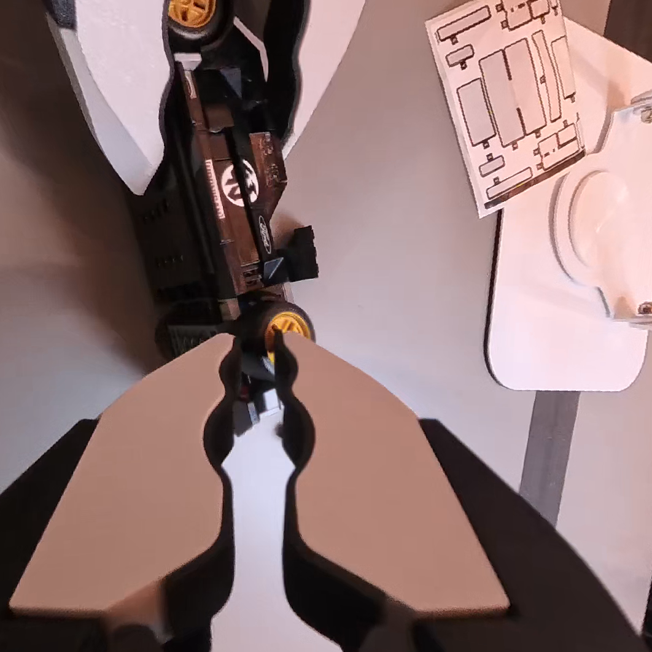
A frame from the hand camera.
ok so point (27,488) and point (465,116), which one is further away from the camera in this shot
point (465,116)
ok so point (444,354) and point (187,624), which one is further away from the camera in this shot
point (444,354)
i need the depth for point (164,539)
Give it in centimetres. Just the number.
6.7
Guess how far point (473,606) is from the lens. Give it in centimetres. Just the number.
6.4
